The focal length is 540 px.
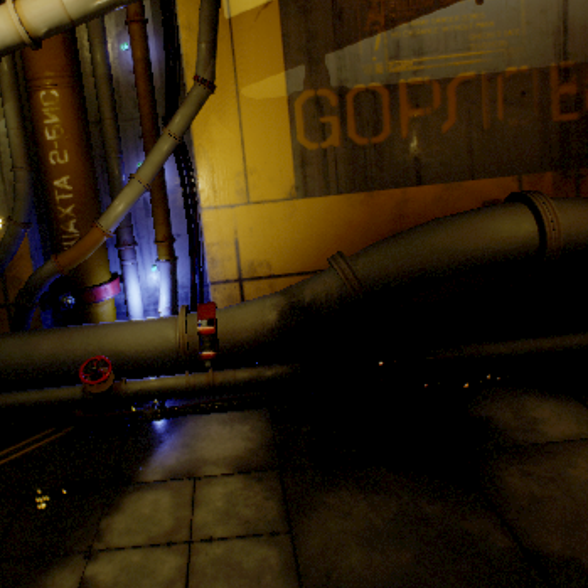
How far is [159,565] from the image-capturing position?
4.04 m

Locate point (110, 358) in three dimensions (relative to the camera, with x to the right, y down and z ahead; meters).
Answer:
(-2.19, 0.73, 6.32)

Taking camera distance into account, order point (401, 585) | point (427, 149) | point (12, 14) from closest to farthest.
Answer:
point (401, 585) < point (12, 14) < point (427, 149)

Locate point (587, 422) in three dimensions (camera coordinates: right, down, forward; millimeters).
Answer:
(2605, 1090, 5565)

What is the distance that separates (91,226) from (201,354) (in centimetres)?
220

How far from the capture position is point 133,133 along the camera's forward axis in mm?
7201

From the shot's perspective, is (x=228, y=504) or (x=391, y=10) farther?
(x=391, y=10)

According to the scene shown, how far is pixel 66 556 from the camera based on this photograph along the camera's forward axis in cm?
412

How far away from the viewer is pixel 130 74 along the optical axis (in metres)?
6.96

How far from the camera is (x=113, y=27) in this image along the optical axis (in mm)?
6739

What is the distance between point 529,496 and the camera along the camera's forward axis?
463cm

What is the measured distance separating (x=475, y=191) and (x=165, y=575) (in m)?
6.02

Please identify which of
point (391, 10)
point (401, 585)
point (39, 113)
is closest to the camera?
point (401, 585)

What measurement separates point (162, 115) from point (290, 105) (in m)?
1.82

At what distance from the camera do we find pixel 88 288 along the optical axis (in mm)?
6971

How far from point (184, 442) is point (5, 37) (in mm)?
4696

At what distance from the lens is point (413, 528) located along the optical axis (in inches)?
171

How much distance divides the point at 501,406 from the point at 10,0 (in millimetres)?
6579

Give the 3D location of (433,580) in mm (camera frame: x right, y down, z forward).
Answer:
(843, 1768, 3903)

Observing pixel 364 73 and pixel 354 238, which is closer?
pixel 364 73

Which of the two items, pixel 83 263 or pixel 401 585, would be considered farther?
pixel 83 263

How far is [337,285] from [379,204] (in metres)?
1.66

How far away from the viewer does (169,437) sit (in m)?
5.59
